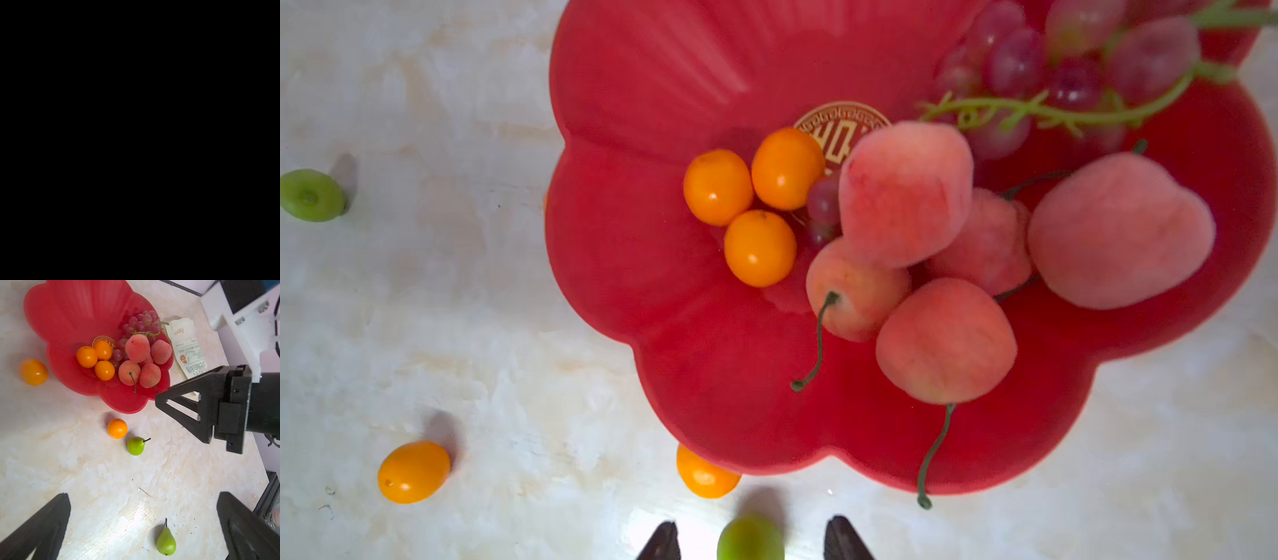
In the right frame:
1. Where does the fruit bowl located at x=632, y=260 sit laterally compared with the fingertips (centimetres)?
Roughly 5.3 centimetres left.
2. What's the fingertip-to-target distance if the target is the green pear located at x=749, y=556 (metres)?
The green pear located at x=749, y=556 is 0.087 metres away.
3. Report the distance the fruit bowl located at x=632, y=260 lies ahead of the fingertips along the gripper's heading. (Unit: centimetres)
About 11.0 centimetres.
